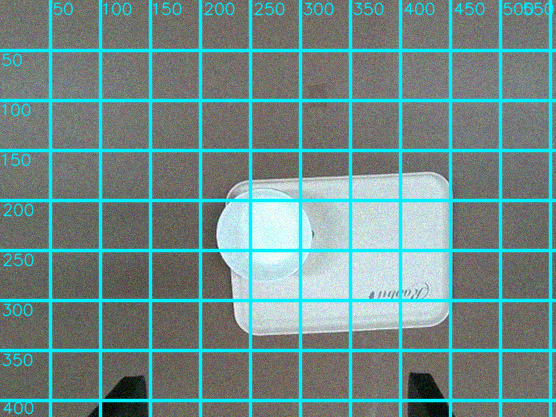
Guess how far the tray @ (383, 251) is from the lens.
60.5 centimeters

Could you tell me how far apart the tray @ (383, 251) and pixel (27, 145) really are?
50.1 centimeters

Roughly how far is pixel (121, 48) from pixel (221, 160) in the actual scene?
19.1 centimeters

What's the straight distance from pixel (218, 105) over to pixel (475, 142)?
34.7 centimeters

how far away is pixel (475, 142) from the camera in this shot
57.7 centimeters

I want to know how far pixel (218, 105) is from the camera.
58.9 centimeters

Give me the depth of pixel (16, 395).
66.7 centimeters

